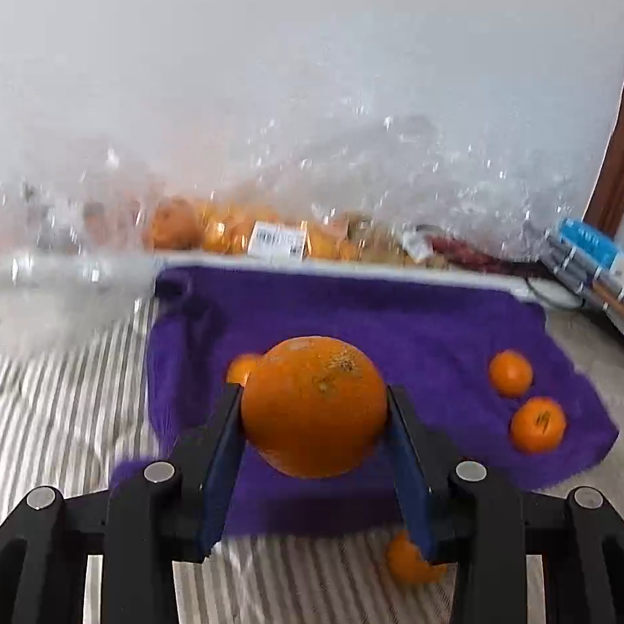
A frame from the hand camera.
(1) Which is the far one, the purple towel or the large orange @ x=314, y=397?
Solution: the purple towel
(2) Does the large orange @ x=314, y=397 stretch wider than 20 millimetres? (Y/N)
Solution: Y
